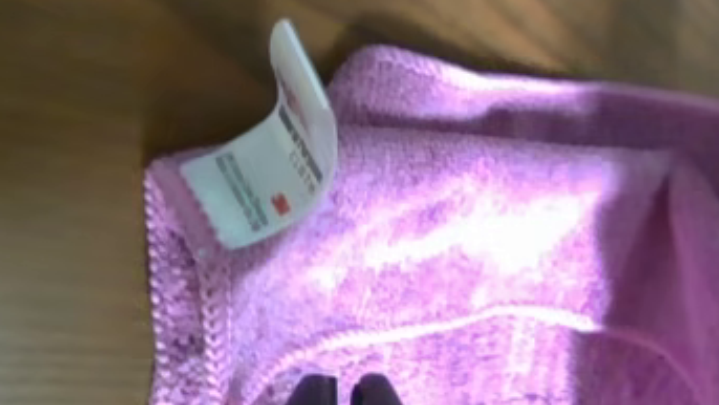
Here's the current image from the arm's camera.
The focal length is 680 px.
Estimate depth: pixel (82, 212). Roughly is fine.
Roughly 12 cm from the viewpoint.
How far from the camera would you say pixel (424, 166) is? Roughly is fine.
Around 15 cm.
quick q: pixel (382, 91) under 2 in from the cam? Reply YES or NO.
NO
